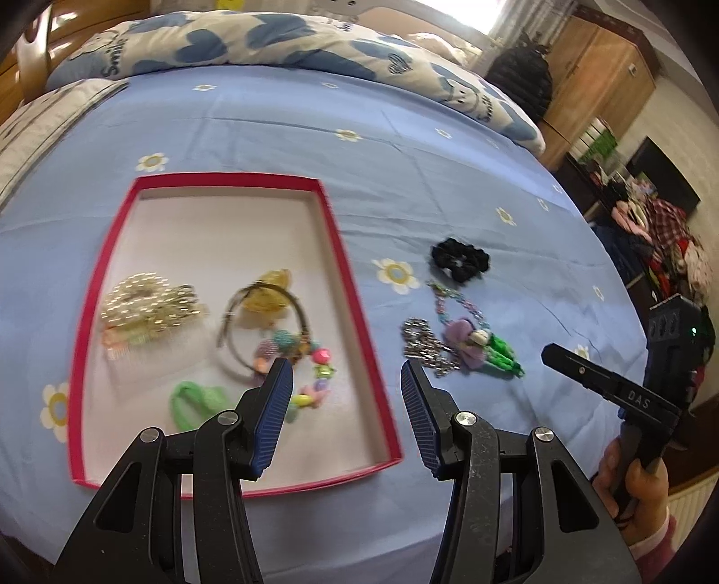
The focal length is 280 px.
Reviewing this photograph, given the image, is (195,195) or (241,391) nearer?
(241,391)

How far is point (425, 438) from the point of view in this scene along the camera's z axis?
79 mm

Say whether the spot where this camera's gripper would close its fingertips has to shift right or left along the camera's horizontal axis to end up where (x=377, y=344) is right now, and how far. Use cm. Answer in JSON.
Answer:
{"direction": "right", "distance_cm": 2.6}

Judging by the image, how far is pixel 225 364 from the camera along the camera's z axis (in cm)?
17.9

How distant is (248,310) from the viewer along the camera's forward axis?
0.21m

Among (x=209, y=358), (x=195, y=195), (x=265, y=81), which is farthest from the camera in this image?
(x=265, y=81)

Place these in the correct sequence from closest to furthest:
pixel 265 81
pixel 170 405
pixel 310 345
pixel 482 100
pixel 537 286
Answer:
1. pixel 170 405
2. pixel 310 345
3. pixel 537 286
4. pixel 265 81
5. pixel 482 100

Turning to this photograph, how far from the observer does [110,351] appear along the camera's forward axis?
0.15 m

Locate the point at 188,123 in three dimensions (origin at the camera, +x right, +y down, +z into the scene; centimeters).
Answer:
(-25.7, -28.0, 33.0)

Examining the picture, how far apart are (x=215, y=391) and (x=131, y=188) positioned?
0.23 m

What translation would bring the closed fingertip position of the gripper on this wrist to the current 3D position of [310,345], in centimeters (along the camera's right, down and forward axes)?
(-2.7, 0.2, 7.6)

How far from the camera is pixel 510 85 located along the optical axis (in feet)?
4.70

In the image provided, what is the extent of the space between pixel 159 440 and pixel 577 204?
2.45 metres

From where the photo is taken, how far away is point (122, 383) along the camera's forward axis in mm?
141

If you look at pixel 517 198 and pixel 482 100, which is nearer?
pixel 517 198

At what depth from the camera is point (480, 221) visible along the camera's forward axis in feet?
1.36

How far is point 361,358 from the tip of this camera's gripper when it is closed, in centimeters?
7.5

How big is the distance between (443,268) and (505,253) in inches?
6.74

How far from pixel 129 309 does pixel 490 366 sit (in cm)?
32.2

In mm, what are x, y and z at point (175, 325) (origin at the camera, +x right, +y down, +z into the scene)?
(-122, 21, 170)

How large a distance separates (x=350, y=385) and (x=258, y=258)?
13.6 cm

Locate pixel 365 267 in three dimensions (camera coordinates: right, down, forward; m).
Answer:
(0.018, -0.028, 0.276)

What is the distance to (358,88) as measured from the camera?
2.071 feet

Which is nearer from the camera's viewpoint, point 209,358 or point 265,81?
point 209,358

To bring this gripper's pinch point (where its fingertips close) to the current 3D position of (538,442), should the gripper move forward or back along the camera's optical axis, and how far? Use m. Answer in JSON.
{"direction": "back", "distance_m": 0.071}

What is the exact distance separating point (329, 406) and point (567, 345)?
14.33 inches

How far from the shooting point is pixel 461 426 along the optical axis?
0.236 feet
